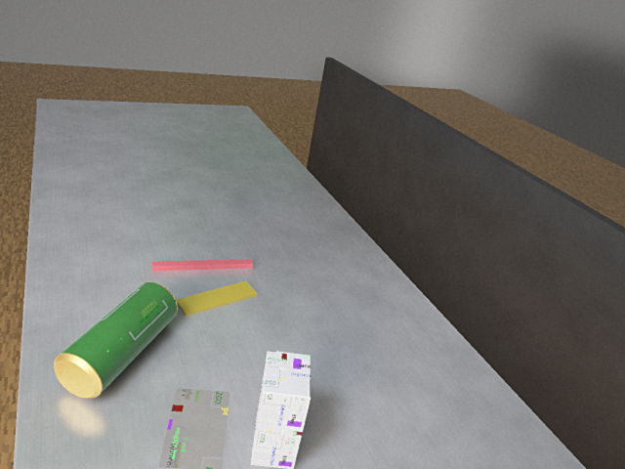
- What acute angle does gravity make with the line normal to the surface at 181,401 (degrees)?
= 0
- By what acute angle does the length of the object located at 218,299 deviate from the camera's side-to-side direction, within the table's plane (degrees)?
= 35
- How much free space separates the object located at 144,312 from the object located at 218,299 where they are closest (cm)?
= 2
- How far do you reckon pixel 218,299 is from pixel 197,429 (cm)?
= 19
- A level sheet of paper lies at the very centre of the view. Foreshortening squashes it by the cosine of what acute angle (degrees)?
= 60
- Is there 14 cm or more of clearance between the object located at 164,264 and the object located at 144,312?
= No.
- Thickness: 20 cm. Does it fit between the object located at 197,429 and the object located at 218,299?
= No.
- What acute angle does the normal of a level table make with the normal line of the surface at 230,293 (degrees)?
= 0
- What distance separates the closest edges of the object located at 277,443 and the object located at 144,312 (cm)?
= 14
